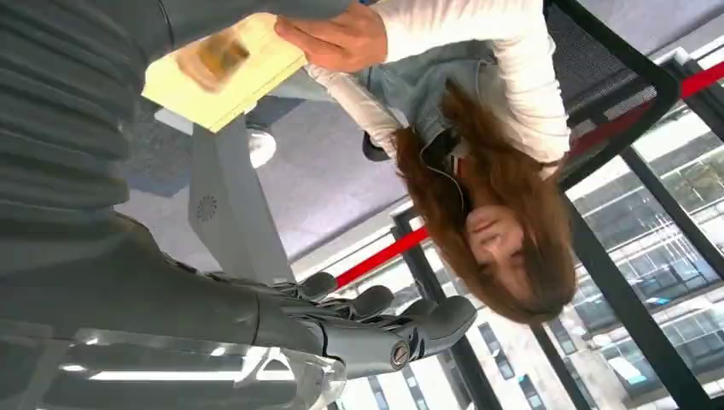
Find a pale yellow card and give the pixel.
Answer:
(198,105)

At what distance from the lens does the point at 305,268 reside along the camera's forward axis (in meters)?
4.179

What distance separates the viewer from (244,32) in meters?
0.516
